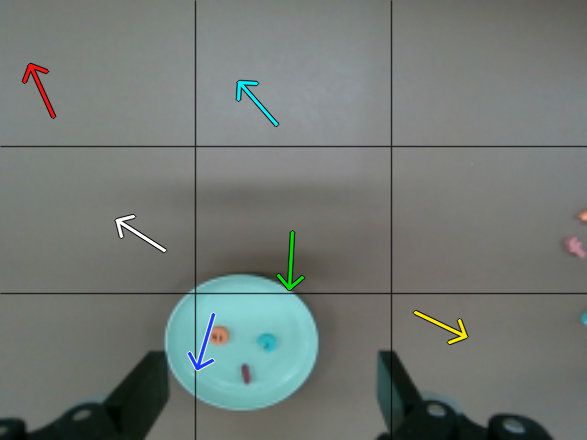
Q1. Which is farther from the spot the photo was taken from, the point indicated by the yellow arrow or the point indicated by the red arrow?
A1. the point indicated by the yellow arrow

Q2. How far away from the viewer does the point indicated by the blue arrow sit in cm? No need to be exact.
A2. 48 centimeters

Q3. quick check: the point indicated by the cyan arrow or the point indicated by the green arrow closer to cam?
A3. the point indicated by the cyan arrow

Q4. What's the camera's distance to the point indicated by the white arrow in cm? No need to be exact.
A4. 44 centimeters

